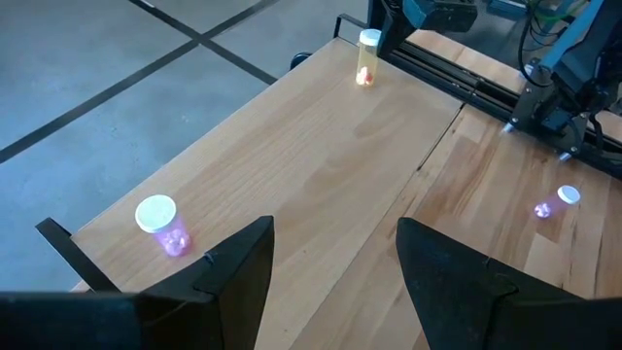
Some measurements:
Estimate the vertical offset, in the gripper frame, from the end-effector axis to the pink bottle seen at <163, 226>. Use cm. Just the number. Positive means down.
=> 4.7
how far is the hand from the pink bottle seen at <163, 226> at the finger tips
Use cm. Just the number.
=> 15.0
